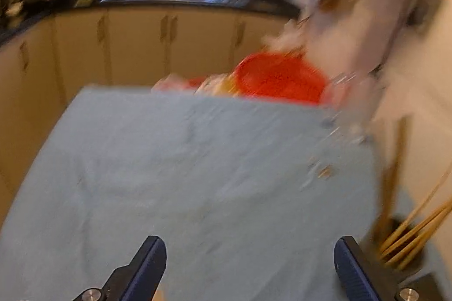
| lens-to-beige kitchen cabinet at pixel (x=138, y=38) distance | 128.4 cm |
